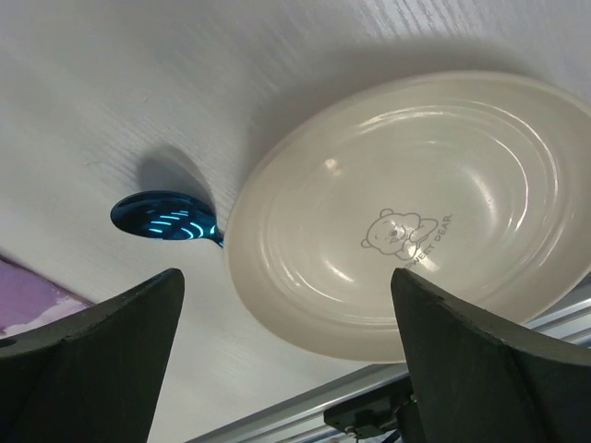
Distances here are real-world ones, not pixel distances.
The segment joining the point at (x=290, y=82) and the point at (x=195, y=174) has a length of 0.066 m.
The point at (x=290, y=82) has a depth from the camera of 0.154 m.
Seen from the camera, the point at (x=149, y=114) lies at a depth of 0.161 m.
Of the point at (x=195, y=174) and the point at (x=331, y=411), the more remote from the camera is the point at (x=331, y=411).
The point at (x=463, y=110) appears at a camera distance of 0.156 m.
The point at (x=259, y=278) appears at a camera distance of 0.215 m.
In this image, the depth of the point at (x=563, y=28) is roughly 0.144 m.
